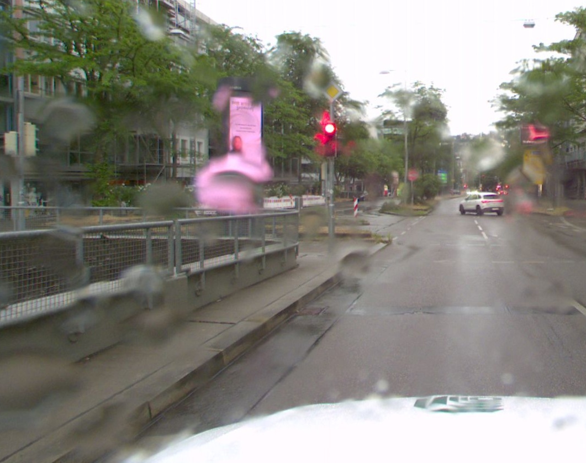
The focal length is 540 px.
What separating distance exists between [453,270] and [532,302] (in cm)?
346

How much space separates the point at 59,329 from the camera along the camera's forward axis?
515cm

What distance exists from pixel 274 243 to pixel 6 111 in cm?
2827

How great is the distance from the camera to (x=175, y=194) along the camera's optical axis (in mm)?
38428

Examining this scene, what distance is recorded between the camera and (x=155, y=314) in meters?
6.41

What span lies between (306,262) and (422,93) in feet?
120

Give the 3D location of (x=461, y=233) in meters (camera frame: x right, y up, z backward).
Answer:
(6.41, -0.14, -19.71)

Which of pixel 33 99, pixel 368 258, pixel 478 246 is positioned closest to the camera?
pixel 368 258

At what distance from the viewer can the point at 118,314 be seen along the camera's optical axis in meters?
5.88

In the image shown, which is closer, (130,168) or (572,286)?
(572,286)

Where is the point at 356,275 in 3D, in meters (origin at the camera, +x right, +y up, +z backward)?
(1.27, -0.84, -10.39)

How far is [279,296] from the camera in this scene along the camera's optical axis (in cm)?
786

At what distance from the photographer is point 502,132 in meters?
40.7

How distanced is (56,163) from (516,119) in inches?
1357

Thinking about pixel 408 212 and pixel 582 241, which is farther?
pixel 408 212

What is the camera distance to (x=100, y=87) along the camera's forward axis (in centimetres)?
2940

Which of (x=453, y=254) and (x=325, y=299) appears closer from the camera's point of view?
(x=325, y=299)

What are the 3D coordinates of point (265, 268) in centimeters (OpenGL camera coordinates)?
(-33, -58, -928)

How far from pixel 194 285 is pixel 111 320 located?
1544mm

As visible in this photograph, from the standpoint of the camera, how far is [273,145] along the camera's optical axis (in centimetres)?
5313

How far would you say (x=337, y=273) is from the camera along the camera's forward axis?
10008mm

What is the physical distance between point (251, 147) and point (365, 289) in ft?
33.2

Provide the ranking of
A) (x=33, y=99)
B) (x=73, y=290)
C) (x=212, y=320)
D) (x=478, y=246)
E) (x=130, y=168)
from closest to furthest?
(x=73, y=290)
(x=212, y=320)
(x=478, y=246)
(x=33, y=99)
(x=130, y=168)
